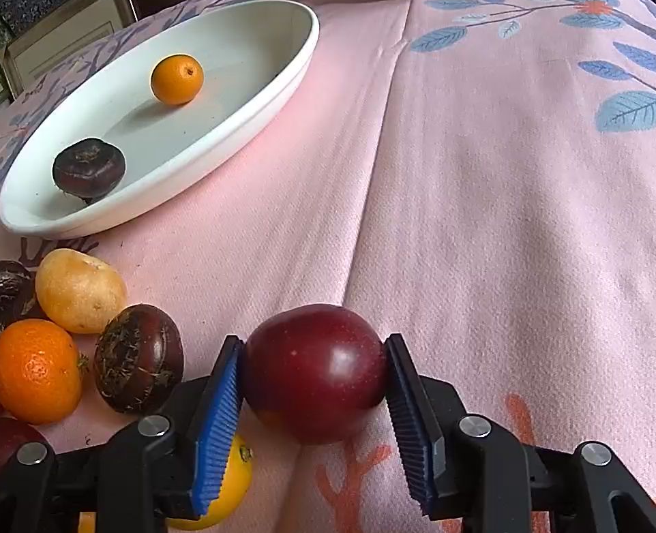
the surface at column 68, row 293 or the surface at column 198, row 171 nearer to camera the surface at column 68, row 293
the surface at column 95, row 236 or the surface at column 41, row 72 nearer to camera the surface at column 95, row 236
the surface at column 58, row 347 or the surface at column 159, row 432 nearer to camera the surface at column 159, row 432
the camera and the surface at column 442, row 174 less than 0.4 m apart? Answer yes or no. yes
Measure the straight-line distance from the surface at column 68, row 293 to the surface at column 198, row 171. 0.080 m
